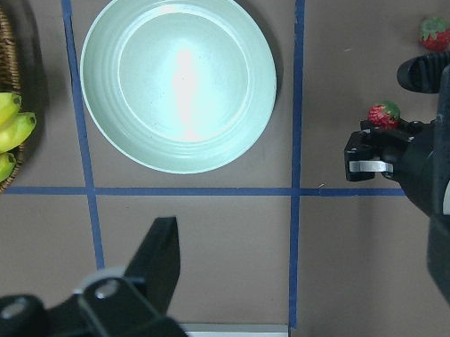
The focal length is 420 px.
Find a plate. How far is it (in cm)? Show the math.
Pixel: (178, 70)
Edges: (81, 76), (275, 76)
Apparent size = 275 - 81 = 194 px
Actual size ~ 19.6 cm
Depth = focal length * actual size / apparent size = 420 * 19.6 / 194 = 42.4 cm
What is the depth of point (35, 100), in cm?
45.1
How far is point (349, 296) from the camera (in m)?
0.529
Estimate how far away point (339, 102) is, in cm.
45.0
